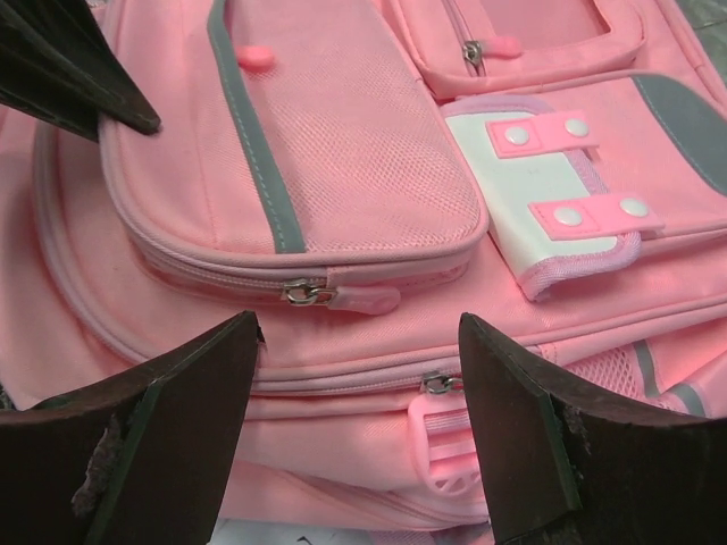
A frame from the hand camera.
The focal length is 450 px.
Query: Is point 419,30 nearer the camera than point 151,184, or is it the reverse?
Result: Point 151,184.
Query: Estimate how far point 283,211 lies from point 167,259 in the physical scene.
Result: Just about 1.7 in.
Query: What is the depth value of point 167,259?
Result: That's 6.0 in.
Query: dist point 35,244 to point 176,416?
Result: ~5.4 in
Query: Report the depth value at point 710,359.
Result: Its depth is about 8.2 in.
